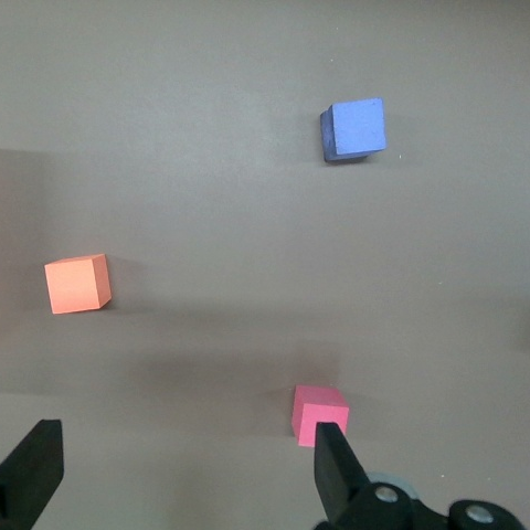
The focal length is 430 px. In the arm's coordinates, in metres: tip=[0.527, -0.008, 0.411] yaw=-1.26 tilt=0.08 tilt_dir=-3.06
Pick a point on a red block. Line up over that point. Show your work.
Red block: pixel (318, 403)
Spot straight below the gripper: (215, 265)
Error right in the image ≈ 0.130 m
Error up in the image ≈ -0.174 m
Image right, in the arm's axes = (cos(yaw), sin(yaw)) = (cos(-1.26), sin(-1.26)) = (0.306, -0.952)
Image up, in the arm's axes = (-sin(yaw), cos(yaw)) = (0.952, 0.306)
Move = error right · image right + error up · image up = 0.130 · (0.306, -0.952) + (-0.174) · (0.952, 0.306) = (-0.126, -0.177) m
Target = tip + move = (0.527, -0.008) + (-0.126, -0.177) = (0.401, -0.185) m
Length of the move = √((-0.126)² + (-0.177)²) = 0.217 m
Lined up already (within 0.02 m)? 0.217 ≥ 0.02, so no
